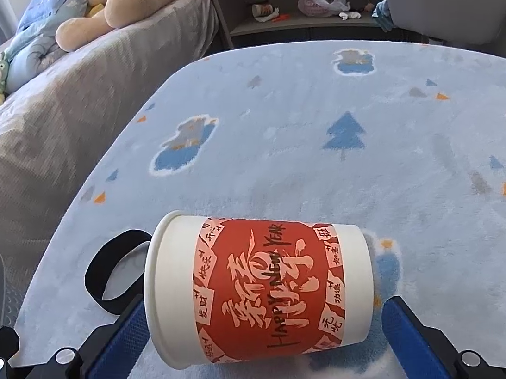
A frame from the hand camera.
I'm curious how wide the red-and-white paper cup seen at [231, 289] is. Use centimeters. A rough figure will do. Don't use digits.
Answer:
five centimetres
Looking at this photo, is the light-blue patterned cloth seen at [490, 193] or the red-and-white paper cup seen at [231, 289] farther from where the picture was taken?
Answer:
the light-blue patterned cloth
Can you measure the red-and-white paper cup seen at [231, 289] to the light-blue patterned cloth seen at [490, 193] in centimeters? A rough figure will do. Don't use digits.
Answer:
nineteen centimetres
